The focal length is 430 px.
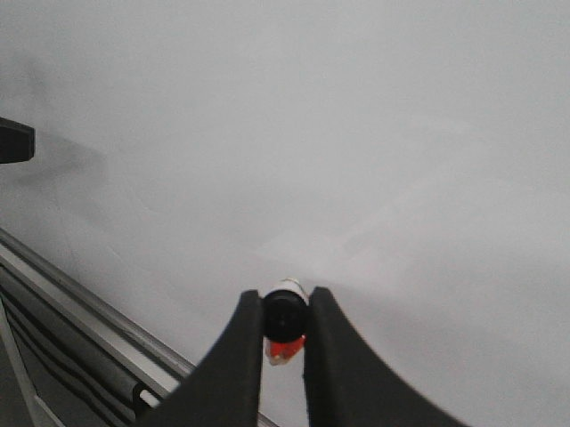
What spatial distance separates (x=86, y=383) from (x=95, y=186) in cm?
33.0

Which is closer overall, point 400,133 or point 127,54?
point 400,133

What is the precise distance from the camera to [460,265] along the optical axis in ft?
0.654

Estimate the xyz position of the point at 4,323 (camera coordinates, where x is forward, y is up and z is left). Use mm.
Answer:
(784, -213, 506)

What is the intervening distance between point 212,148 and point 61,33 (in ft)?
0.583

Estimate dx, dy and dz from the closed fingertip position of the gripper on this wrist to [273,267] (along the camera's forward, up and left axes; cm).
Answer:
(16.3, -0.9, 1.0)

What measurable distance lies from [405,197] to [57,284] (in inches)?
20.45

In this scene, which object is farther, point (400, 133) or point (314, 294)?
point (400, 133)

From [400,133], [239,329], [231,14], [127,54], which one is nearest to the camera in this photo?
[239,329]

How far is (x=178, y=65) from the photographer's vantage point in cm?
27.2

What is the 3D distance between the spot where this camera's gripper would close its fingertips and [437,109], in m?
0.112

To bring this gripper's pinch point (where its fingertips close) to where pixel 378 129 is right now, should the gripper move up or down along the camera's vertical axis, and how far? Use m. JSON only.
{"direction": "up", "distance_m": 0.066}

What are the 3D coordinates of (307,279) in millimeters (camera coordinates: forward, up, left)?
(266, -46, -12)

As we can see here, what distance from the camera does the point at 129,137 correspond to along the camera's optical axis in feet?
1.087

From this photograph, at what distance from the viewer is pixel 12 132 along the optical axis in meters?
0.280

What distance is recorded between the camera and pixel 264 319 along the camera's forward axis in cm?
9.7

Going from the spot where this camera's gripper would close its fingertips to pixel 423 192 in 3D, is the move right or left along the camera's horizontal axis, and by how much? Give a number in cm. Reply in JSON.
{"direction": "right", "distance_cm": 6.0}

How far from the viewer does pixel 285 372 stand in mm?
315

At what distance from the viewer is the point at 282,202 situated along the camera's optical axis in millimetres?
255

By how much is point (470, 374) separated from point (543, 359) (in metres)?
0.037

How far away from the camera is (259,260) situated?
0.939ft

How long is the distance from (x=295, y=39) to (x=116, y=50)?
15.9cm

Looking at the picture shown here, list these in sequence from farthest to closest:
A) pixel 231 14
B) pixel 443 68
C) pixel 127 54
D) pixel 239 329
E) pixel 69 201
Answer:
pixel 69 201
pixel 127 54
pixel 231 14
pixel 443 68
pixel 239 329

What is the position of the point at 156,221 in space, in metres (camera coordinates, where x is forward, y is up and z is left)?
(0.345, -0.013, 0.105)

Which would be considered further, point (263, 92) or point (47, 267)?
point (47, 267)

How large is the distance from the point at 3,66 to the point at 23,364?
2.035 ft

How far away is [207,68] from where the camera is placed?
0.256 m
